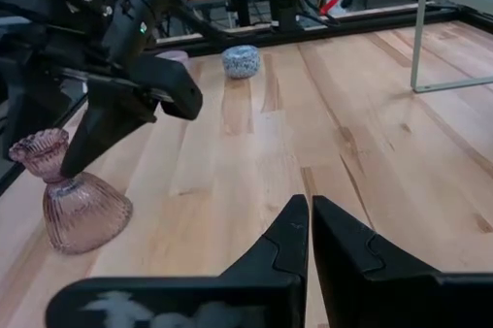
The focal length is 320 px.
**Compute the depth of the small round patterned dish located at (240, 57) in camera coordinates. A rough figure will do. Say it as you would aloud.**
Five hundred two millimetres

**Determine the physical width of the small round patterned dish located at (240, 57). A rough figure will do. Say it as you would aloud.**
Sixty millimetres

**How far apart, point to point, are the pale patterned holder located at (86, 209) and the small round patterned dish located at (240, 57)? A rough figure will do. Say it as you would aloud.**
Three hundred thirty millimetres

